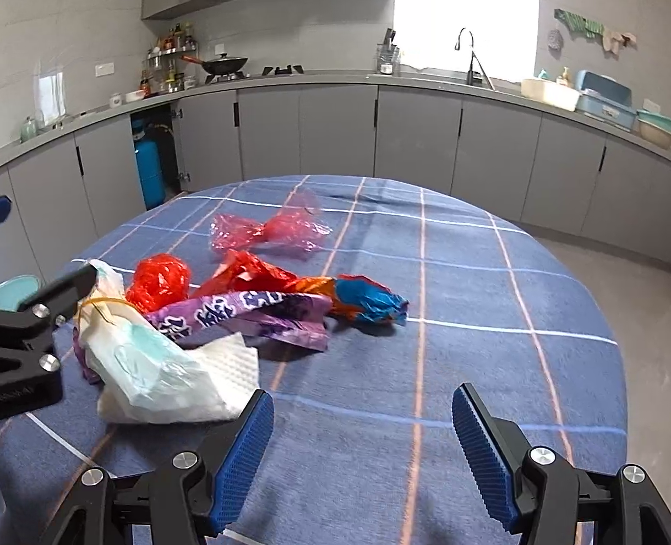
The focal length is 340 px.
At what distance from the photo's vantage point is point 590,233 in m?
1.619

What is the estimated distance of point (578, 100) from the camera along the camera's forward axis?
1.449 meters

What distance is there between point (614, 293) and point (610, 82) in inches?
54.14

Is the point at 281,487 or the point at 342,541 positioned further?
the point at 281,487

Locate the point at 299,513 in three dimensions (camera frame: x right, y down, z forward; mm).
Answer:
(-19, 111, 128)

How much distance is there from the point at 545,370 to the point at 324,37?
2.448 meters

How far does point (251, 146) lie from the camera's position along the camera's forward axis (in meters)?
1.913

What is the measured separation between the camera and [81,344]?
148mm

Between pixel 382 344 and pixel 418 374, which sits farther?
pixel 382 344

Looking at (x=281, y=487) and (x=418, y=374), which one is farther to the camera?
(x=418, y=374)

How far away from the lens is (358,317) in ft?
0.805

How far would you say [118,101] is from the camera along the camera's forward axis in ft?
5.169

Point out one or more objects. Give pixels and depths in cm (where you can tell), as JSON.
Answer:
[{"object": "red crumpled ball", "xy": [161, 278], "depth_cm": 23.5}, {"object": "blue checked tablecloth", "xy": [474, 298], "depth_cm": 27.4}, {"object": "white paper towel", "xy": [232, 358], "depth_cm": 18.8}, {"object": "teal plate", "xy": [12, 289]}, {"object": "blue-orange wrapper", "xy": [364, 298], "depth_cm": 24.0}, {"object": "purple wrapper", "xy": [249, 314], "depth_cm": 21.1}]

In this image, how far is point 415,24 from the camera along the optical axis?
1756 millimetres

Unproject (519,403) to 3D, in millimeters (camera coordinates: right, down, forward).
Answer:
(114, 79, 177)

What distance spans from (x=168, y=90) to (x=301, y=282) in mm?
2710

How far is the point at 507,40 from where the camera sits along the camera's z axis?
5.348ft

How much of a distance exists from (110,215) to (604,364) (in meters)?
1.985
